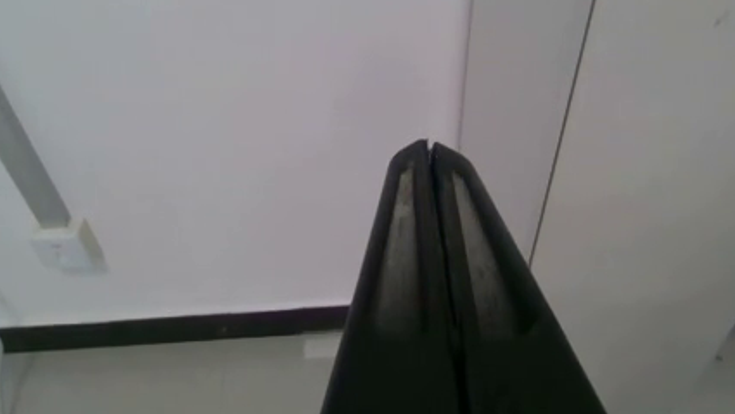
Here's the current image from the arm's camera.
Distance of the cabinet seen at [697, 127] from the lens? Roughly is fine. 43 cm
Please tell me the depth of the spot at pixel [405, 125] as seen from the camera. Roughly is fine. 80 cm
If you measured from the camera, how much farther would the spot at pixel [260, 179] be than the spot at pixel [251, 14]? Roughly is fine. 18 cm
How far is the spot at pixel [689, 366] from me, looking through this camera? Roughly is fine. 73 cm
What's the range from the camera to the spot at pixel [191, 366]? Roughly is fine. 109 cm
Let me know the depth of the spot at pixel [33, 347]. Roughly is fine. 111 cm
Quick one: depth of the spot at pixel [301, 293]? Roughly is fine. 106 cm
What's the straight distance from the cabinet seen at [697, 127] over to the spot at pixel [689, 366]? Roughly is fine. 43 cm
